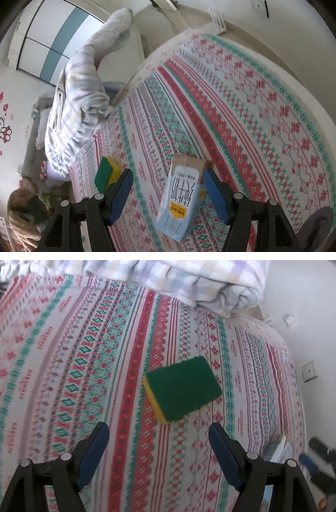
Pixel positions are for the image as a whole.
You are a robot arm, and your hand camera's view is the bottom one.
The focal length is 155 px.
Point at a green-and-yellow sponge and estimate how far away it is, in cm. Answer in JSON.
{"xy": [182, 390], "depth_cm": 16.6}
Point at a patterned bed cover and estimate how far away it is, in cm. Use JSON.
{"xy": [64, 377], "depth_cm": 15.9}
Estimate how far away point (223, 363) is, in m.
0.241
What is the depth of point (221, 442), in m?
0.087
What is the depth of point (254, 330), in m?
0.321
